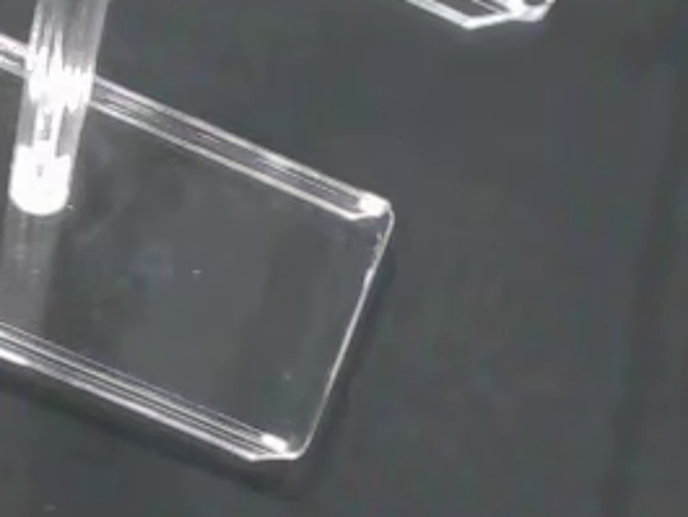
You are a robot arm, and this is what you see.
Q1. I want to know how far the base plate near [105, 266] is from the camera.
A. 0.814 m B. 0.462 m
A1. B.

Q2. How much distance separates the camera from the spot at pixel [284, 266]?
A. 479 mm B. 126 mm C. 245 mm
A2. A.

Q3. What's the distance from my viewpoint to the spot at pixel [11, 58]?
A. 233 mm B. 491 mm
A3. B.

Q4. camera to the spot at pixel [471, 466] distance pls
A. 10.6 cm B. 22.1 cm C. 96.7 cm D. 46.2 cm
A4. D.

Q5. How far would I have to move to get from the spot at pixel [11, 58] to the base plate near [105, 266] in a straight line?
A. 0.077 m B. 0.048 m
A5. A.

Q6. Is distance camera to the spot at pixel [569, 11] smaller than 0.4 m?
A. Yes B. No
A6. B.

